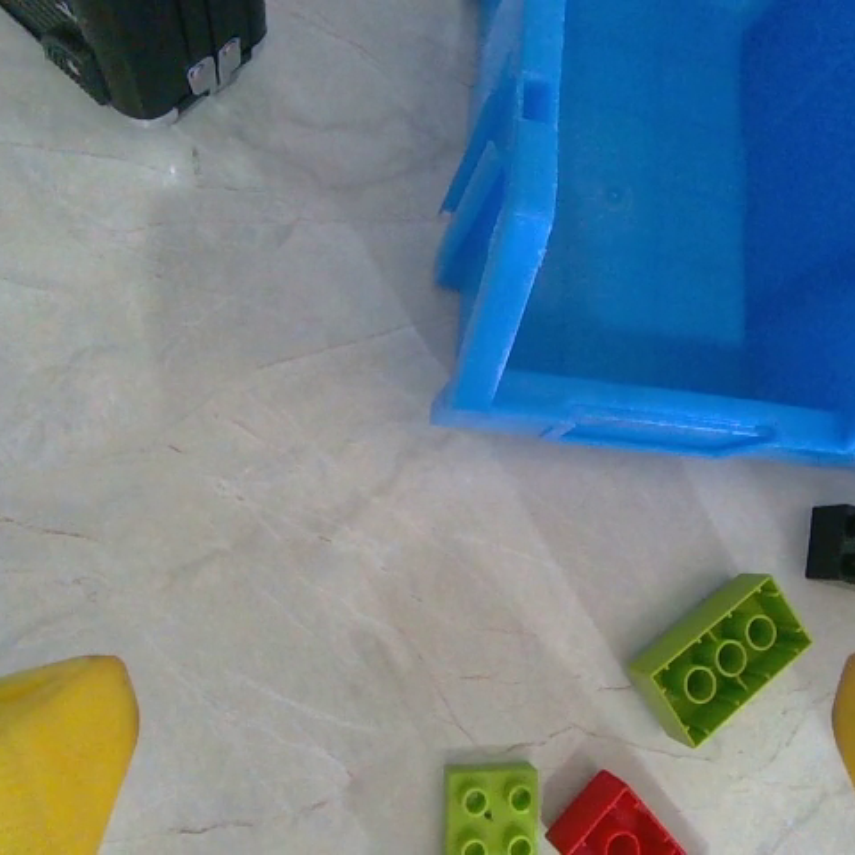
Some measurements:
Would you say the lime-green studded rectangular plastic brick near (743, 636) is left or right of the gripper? right
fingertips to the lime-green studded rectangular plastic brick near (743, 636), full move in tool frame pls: 0.10 m right, 0.11 m down, 0.13 m forward
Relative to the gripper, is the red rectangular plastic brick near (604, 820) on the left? no
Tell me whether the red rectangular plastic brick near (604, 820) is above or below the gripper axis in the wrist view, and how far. 0.15 m down
